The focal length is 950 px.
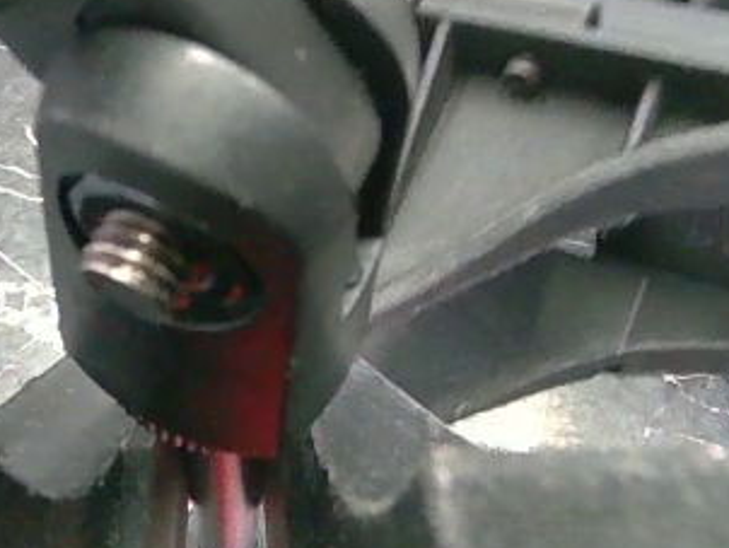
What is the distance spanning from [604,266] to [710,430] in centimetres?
17.6

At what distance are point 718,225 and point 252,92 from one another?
7.27 inches

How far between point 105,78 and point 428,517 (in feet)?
0.088

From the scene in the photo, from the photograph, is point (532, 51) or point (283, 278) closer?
point (283, 278)

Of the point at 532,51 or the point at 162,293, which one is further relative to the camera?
the point at 532,51

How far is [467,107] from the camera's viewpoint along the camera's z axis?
0.604ft

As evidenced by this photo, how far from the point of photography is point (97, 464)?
6.9 centimetres

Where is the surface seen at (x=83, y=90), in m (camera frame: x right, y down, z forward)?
(-0.015, -0.010, 0.049)

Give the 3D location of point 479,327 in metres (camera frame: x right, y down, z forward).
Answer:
(0.027, 0.012, 0.237)

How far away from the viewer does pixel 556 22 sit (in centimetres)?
17.1

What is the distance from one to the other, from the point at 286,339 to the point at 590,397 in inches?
13.36

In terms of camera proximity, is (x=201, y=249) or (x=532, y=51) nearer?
(x=201, y=249)

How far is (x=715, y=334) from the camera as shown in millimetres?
231

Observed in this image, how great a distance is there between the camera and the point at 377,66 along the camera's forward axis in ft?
0.193

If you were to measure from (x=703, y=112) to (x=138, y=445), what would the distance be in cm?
12.5

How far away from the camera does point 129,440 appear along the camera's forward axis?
7.9 centimetres

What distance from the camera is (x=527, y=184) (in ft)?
0.574

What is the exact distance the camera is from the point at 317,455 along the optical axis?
0.077 m

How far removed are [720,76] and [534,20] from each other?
0.106 feet

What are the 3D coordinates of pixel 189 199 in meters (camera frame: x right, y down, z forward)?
(-0.009, -0.004, 0.050)

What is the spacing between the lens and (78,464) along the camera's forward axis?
0.228 feet
